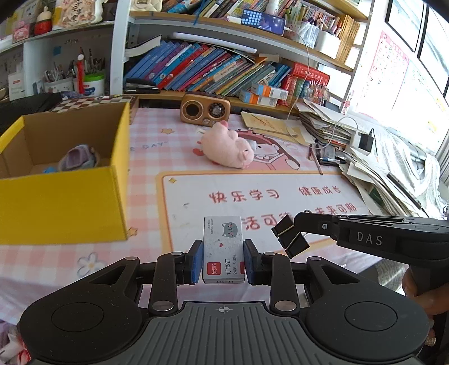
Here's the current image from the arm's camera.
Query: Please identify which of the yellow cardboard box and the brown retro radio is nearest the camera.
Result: The yellow cardboard box.
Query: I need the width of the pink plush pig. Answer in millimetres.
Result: Roughly 68 mm.
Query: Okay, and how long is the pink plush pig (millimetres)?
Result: Roughly 106 mm.
